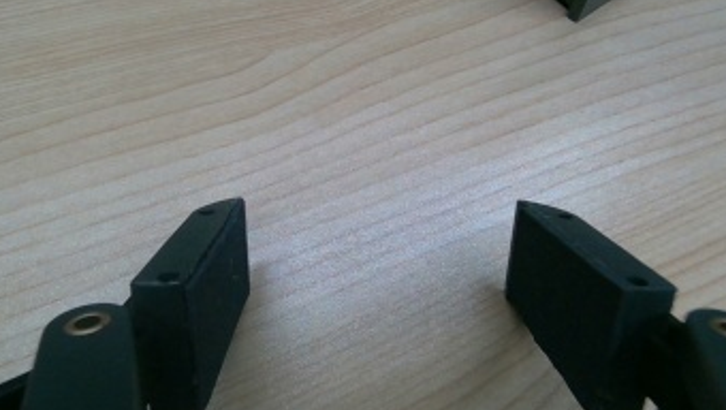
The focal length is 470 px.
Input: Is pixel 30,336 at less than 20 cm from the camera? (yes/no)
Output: Yes
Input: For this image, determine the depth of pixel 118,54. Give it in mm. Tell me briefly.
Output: In camera coordinates, pixel 118,54 has a depth of 144 mm.
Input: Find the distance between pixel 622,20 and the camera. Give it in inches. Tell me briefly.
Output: The distance from the camera to pixel 622,20 is 6.5 in.
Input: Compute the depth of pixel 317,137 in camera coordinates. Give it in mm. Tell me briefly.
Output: The camera is separated from pixel 317,137 by 133 mm.
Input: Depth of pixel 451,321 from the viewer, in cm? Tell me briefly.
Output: The distance from the camera to pixel 451,321 is 11.0 cm.
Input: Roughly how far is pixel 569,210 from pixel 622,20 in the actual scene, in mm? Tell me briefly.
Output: Taking depth into account, pixel 569,210 and pixel 622,20 are 83 mm apart.
